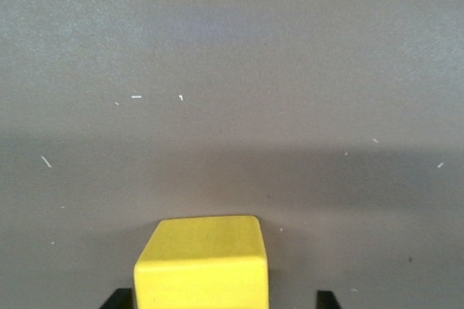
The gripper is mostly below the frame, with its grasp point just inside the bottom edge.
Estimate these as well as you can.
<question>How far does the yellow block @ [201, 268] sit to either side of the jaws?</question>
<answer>8 mm to the left.</answer>
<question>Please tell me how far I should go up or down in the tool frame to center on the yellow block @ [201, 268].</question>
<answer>32 mm up.</answer>
